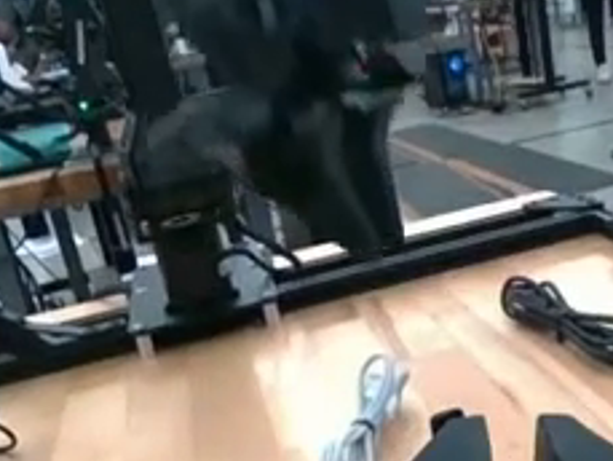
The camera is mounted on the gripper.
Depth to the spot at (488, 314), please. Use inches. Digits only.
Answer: 25.9
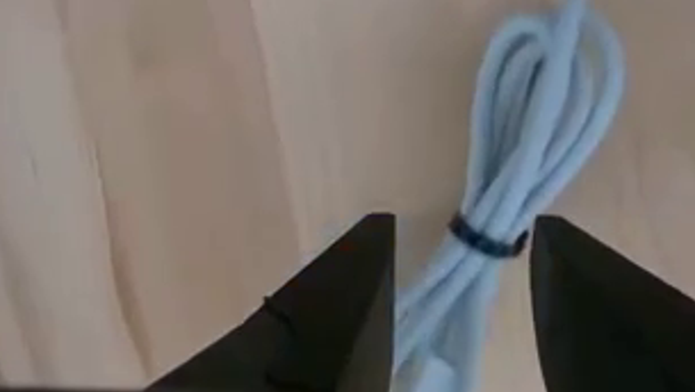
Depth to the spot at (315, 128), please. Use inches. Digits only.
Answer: 6.5
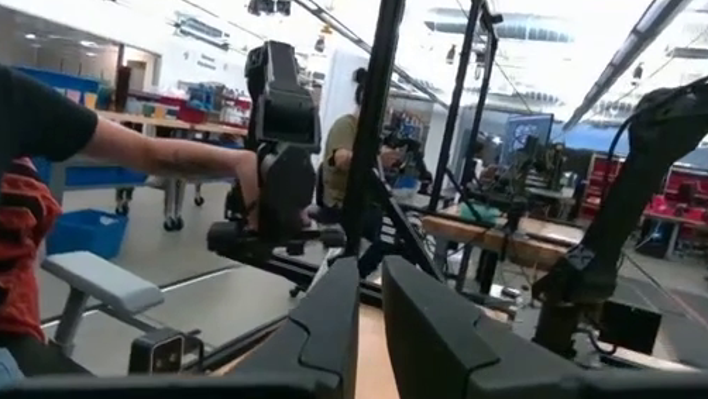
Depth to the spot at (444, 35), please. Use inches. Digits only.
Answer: 196.9
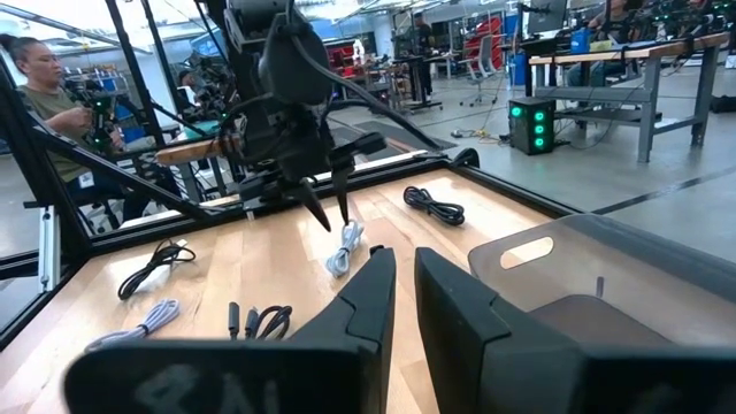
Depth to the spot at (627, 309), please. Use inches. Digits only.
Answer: 12.9
